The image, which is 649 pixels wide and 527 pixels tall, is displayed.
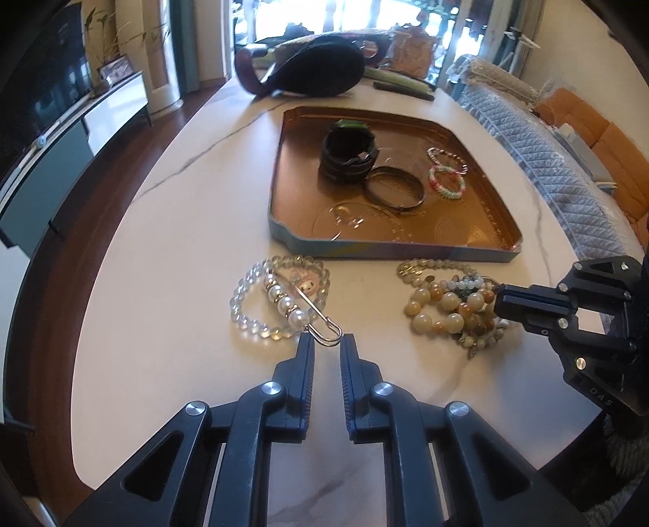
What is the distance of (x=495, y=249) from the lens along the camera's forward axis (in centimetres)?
18.3

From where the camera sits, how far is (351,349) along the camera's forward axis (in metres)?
0.106

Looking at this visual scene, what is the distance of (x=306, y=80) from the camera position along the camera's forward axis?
30.6 cm

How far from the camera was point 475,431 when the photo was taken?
5.2 cm

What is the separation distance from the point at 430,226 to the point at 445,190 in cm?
6.3

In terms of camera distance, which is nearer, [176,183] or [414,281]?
[414,281]

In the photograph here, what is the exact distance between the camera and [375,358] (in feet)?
0.478

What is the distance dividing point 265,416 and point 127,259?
0.186 m

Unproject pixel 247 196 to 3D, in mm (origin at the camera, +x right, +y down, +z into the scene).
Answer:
(-70, -70, 207)

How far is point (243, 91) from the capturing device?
36.2cm

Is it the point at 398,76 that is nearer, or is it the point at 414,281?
the point at 414,281

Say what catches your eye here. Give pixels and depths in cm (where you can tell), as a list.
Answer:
- tray [280,195]: 20.8 cm
- pearl pin [302,308]: 15.7 cm
- desk [183,243]: 17.6 cm
- clear bead bracelet [280,300]

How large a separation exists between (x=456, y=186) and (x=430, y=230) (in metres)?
0.096

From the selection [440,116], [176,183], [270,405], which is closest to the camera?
[270,405]

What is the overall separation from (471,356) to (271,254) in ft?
0.537

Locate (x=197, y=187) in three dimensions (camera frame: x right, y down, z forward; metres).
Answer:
(-0.125, -0.085, 0.210)

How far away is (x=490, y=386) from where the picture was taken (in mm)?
138

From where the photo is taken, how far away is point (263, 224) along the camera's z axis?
7.54 inches
